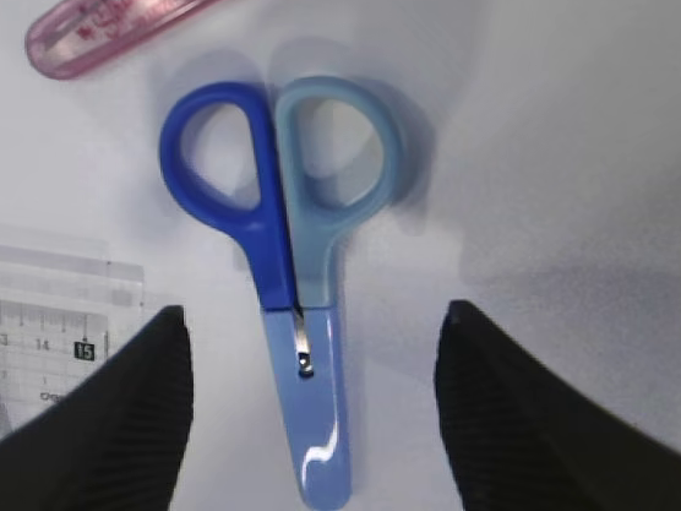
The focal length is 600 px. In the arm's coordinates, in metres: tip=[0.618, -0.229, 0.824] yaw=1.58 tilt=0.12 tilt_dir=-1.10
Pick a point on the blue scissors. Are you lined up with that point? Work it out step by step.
Blue scissors: at (290, 292)
Where the gripper would land: (317, 264)
Gap right in the picture ≈ -0.006 m
Gap up in the picture ≈ -0.008 m
Picture right, in the arm's axes = (cos(yaw), sin(yaw)) = (cos(1.58), sin(1.58)) = (-0.009, 1.000)
Picture up, in the arm's axes = (-sin(yaw), cos(yaw)) = (-1.000, -0.009)
Move = gap right × picture right + gap up × picture up = -0.006 × (-0.009, 1.000) + (-0.008) × (-1.000, -0.009) = (0.008, -0.006) m
Goal = tip + move = (0.618, -0.229) + (0.008, -0.006) = (0.626, -0.235) m
Length of the move = √(0.008² + (-0.006)²) = 0.010 m
Lined up (within 0.02 m)? 0.010 < 0.02, so yes
